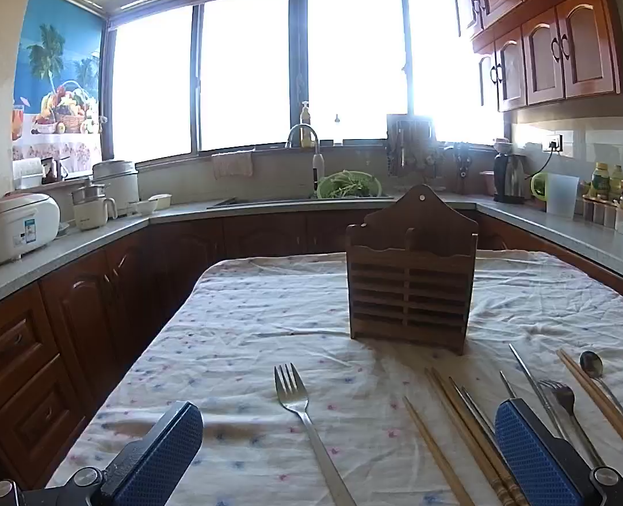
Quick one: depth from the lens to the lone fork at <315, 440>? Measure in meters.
Maybe 0.256 meters.

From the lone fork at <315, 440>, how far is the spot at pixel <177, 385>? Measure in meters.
Looks like 0.171 meters.

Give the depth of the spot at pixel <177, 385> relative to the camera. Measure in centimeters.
Maybe 34.2 centimeters.

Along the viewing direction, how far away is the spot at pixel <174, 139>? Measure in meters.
It's roughly 2.123 meters from the lens.

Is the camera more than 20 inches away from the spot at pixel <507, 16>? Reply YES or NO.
YES

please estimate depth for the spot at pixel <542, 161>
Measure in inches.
Estimated at 63.1 inches.

